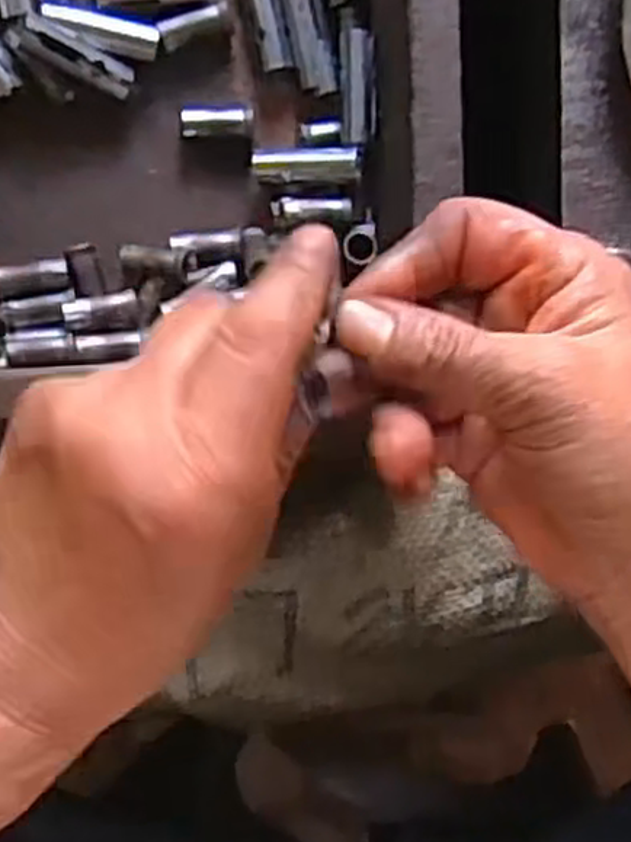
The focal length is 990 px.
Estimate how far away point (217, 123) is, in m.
0.339
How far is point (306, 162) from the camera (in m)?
0.342
